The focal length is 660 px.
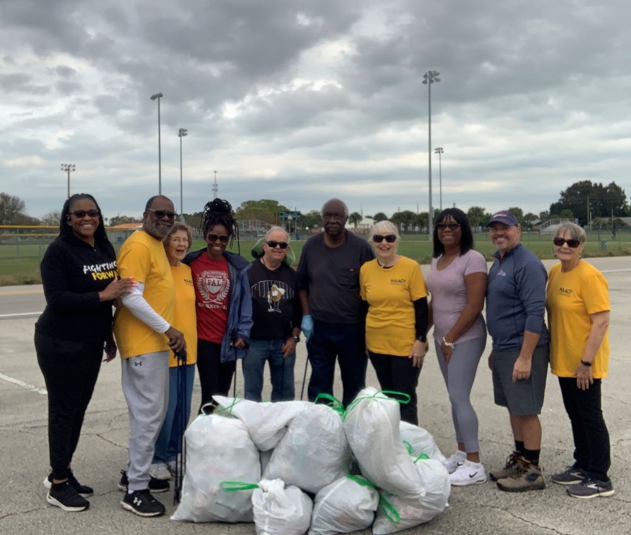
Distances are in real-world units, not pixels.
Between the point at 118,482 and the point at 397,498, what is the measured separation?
193 cm

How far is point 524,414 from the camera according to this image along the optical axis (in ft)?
13.9

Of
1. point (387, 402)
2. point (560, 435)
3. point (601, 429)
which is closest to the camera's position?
point (387, 402)

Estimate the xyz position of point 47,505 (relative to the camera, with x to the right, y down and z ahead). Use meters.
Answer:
(-1.62, 1.44, 4.00)

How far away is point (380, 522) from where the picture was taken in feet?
11.8

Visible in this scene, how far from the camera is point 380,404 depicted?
3.49 metres

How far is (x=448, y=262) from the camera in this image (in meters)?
4.58

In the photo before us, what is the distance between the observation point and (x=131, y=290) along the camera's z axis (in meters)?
3.82

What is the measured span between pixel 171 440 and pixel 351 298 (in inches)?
64.9

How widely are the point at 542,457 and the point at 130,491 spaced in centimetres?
289

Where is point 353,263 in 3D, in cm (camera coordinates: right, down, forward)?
(29, -3, 499)

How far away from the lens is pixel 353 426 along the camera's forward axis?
3.56 m

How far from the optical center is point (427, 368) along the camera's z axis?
8.02m

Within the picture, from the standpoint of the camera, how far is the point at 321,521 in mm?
3557

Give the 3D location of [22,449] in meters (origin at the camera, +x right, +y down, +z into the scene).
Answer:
(-2.24, 1.39, 5.04)

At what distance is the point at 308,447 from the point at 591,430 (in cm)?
188

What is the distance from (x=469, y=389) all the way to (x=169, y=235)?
89.7 inches

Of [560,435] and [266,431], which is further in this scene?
[560,435]

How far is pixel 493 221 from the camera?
4297 millimetres

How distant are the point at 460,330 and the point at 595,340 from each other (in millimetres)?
830

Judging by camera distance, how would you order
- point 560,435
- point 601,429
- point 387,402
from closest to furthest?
point 387,402 < point 601,429 < point 560,435
